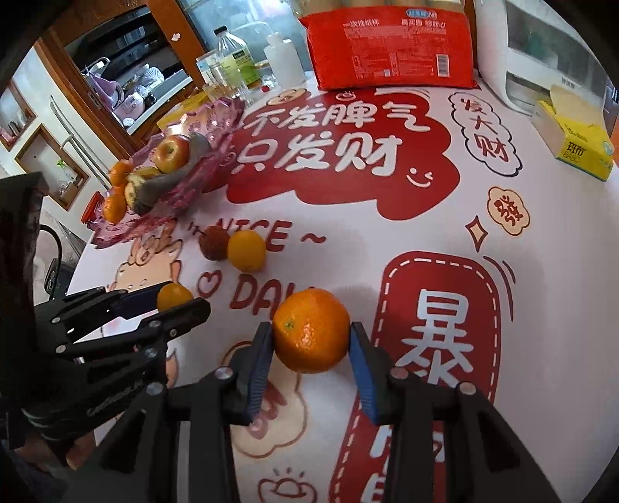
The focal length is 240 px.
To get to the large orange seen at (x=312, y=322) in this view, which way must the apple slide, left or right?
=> Right.
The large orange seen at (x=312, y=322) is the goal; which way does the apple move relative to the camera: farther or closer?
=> Closer.
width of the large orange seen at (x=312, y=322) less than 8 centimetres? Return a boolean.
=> True
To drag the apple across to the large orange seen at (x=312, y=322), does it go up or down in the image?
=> Down.
